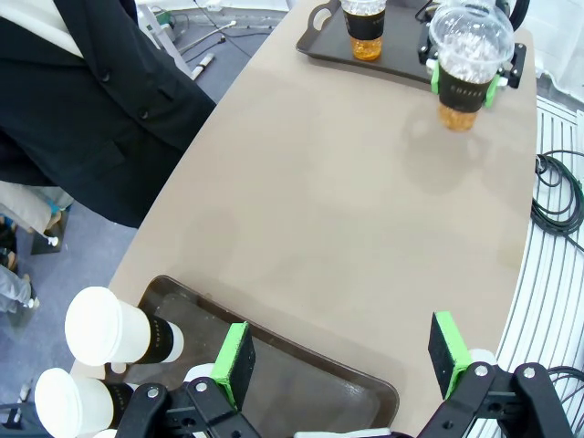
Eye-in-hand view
<question>How far into the scene is point column 23, row 333, counting from the camera, in cm? Just the number.</question>
<answer>158</answer>
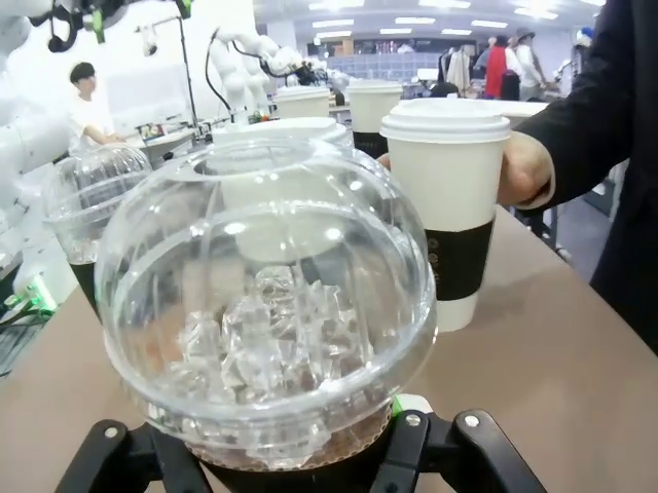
<question>How far into the scene is point column 7, row 291, counting from the camera, in cm? Just the number.</question>
<answer>68</answer>
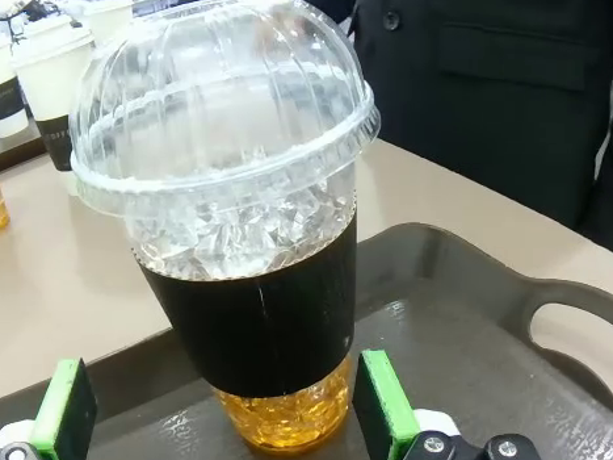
<question>How far into the scene is point column 383, row 251, counting from the camera, in cm? Just the number.</question>
<answer>29</answer>
